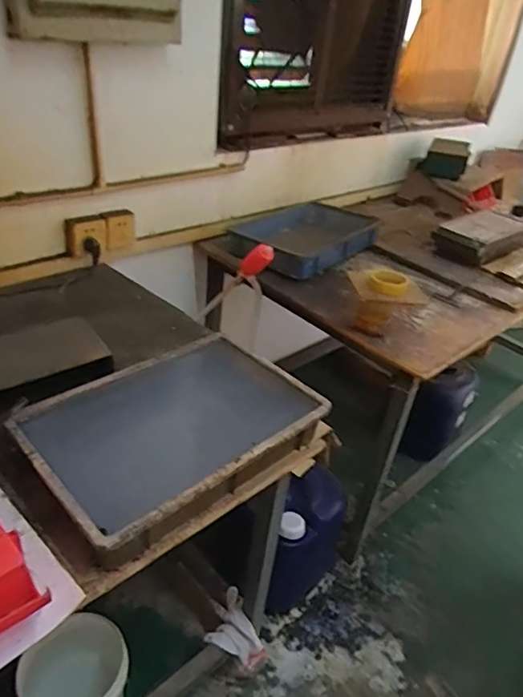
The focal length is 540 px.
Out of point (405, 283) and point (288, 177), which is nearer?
point (405, 283)

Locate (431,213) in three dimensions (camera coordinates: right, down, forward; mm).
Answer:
(742, -589, 2332)

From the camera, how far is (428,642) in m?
1.506

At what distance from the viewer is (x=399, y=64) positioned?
6.738 feet

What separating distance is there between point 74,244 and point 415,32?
1.562 meters

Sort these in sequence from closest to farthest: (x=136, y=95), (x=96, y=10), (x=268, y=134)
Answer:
(x=96, y=10), (x=136, y=95), (x=268, y=134)

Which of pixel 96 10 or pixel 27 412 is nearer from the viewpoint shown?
pixel 27 412

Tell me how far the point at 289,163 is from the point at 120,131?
619 millimetres

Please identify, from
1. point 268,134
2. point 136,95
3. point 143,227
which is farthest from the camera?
point 268,134

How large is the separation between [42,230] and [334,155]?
1072 mm

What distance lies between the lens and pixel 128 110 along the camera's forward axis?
52.10 inches

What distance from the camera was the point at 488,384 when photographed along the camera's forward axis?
2.639 m

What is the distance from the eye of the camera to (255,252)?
142.6 cm

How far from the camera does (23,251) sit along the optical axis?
127.4 cm

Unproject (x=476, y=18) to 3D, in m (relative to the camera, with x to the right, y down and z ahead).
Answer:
(0.927, -1.421, 2.305)

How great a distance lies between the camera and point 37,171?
1314 mm

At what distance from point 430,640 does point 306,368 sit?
1.587 metres

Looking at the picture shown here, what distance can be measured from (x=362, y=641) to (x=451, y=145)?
77.91 inches

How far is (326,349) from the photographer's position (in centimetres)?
254.9

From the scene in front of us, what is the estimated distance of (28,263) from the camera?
4.260 feet

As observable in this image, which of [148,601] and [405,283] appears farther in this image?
[148,601]

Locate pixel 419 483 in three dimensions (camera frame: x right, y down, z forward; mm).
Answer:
(524, 449, 1781)

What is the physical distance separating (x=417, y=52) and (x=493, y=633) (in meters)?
2.053
